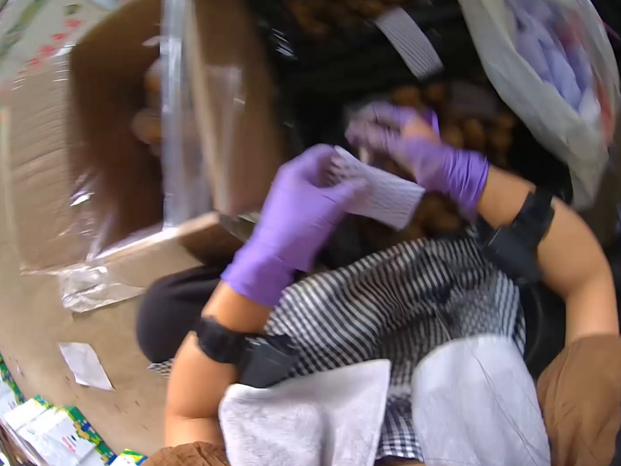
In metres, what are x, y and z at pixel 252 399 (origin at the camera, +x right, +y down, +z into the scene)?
(-0.047, 0.149, 0.204)

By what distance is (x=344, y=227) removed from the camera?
1.147 feet

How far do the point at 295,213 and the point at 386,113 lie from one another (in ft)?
0.52

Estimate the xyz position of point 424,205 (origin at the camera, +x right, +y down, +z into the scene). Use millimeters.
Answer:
(224, -52, 493)

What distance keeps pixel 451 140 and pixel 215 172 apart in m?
0.42

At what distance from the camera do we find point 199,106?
28.8cm

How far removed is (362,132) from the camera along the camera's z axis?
11.20 inches

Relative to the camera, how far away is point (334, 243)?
1.168 ft

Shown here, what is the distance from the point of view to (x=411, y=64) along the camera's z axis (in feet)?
1.02

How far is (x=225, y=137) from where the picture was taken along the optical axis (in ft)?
1.00

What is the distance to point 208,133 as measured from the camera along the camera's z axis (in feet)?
0.96

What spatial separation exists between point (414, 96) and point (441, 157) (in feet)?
0.92

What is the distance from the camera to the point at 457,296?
350mm

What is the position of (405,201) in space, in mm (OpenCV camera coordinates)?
(97, -31, 260)

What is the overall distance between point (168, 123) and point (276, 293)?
0.817 feet

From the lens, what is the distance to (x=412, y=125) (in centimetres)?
25.5
